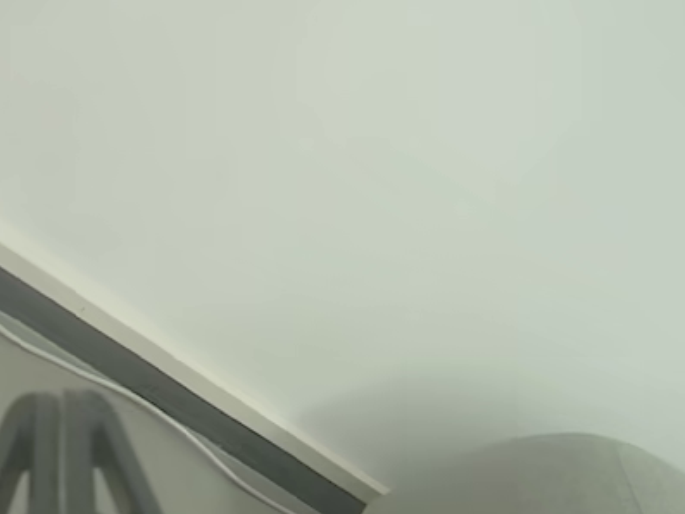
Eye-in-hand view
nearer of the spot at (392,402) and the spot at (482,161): the spot at (482,161)
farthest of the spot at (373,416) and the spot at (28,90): the spot at (373,416)
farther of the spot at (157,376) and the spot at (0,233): the spot at (157,376)
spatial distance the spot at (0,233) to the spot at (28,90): 146 mm
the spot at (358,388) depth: 880 mm
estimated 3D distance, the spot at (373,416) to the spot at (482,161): 299 mm
